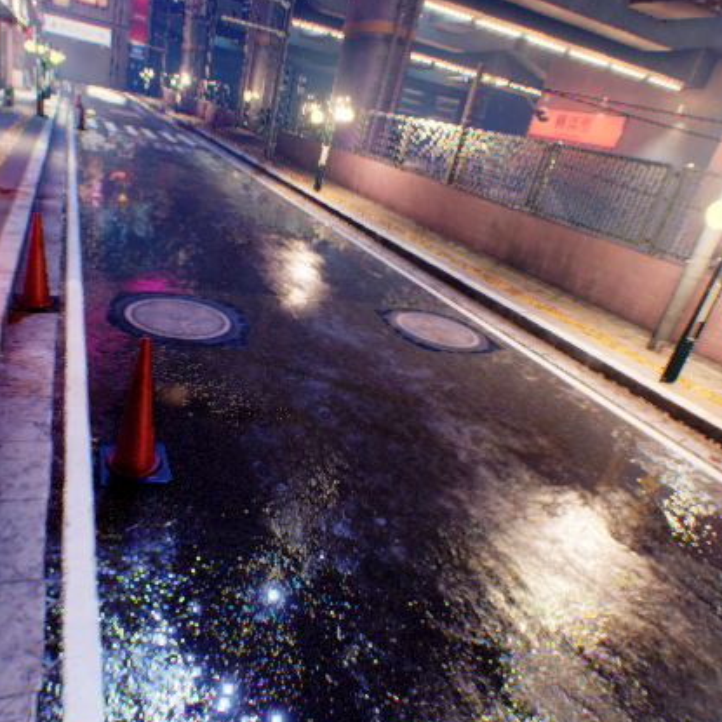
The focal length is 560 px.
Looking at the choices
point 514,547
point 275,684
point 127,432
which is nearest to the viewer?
point 275,684

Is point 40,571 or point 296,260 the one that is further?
point 296,260

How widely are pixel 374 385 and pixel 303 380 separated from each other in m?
0.69

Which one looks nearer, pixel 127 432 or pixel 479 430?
pixel 127 432

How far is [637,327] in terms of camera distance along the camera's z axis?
863 centimetres

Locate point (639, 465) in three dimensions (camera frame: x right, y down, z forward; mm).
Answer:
(2329, 882, 5031)

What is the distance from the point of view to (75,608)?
233 centimetres

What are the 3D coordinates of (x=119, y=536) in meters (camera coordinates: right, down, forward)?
(-1.25, 0.90, 2.75)

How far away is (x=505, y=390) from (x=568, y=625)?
9.82ft

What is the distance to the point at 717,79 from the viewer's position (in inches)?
1048

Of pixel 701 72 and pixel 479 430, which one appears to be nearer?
pixel 479 430

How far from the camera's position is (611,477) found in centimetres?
470

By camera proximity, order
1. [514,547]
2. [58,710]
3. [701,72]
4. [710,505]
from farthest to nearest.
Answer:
[701,72]
[710,505]
[514,547]
[58,710]

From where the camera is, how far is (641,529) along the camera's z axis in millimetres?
4107

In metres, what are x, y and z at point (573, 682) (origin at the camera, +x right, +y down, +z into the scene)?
(0.97, 1.50, 2.74)

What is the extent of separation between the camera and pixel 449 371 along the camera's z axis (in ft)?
19.5

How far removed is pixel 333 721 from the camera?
2226 mm

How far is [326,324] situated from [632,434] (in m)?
3.25

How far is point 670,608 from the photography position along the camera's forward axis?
3.42m

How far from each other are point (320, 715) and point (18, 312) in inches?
166

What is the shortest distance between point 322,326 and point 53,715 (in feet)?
15.4

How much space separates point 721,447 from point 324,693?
4.94 m

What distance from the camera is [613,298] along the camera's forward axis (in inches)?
354
